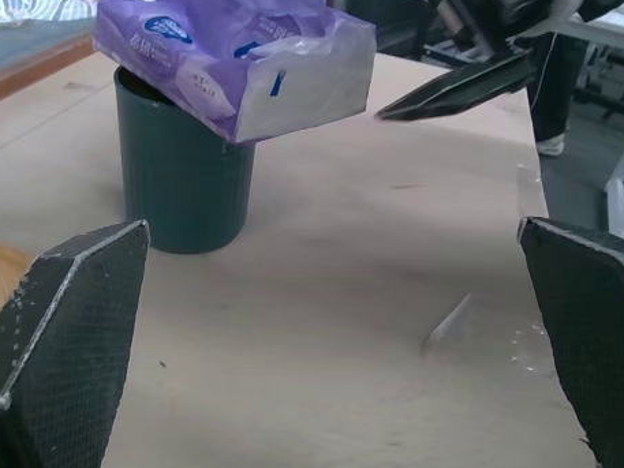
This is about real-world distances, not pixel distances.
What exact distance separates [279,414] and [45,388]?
176 mm

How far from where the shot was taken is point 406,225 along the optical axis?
0.351 m

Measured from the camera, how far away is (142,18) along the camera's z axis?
23.6 centimetres

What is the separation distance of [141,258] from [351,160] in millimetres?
330

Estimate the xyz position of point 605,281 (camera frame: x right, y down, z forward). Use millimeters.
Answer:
(40, 6, 75)

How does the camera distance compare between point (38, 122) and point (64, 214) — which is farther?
point (38, 122)

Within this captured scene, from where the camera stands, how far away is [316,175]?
1.266 ft

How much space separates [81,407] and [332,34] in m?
0.202

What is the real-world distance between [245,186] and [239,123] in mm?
82

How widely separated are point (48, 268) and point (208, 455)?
0.159 m

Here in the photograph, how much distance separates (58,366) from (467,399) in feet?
0.708

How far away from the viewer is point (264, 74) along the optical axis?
0.720 ft

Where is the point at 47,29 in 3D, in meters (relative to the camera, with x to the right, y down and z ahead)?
(-0.260, -0.201, 0.504)

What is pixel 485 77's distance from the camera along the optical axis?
0.235 m

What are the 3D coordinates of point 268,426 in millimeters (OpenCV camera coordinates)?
(-18, 78, 221)

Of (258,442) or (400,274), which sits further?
(400,274)

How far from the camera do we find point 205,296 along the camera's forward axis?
27.5 centimetres

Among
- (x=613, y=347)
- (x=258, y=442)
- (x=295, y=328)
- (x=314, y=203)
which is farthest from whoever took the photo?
(x=314, y=203)

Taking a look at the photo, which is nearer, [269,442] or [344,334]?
[269,442]

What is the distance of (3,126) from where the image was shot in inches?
14.97

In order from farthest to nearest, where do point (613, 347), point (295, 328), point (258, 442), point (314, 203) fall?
point (314, 203) → point (295, 328) → point (258, 442) → point (613, 347)

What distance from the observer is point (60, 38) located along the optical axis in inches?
19.22

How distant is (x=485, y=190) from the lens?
403 mm
